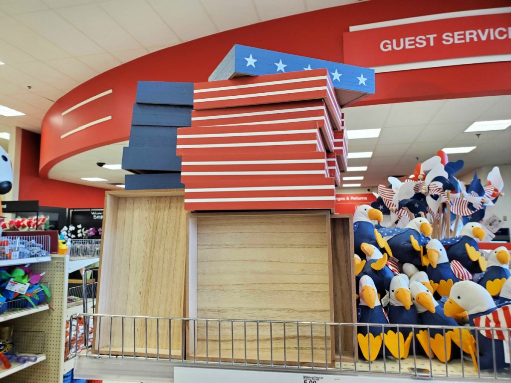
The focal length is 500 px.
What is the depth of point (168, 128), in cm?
106.6
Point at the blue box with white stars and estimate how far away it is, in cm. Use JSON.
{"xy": [287, 62], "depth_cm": 101.4}
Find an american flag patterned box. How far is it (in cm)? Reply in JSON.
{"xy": [260, 194], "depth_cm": 89.4}
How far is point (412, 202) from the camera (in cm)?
129.1
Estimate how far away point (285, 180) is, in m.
0.888
